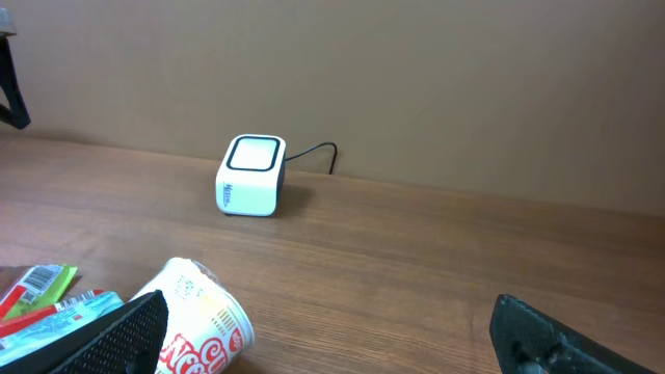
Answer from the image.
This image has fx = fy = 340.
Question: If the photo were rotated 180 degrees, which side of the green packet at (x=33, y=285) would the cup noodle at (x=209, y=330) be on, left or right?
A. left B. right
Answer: A

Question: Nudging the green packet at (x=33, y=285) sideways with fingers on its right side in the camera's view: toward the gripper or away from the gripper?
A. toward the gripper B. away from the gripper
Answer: B

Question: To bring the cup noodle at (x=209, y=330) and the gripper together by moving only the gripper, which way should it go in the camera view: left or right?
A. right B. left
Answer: B

